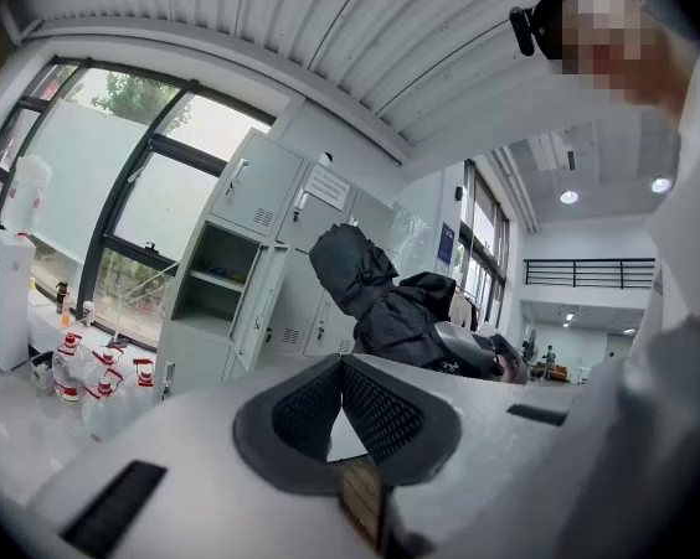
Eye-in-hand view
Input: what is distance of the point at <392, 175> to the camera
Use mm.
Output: 1669 mm
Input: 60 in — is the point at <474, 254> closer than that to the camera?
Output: no
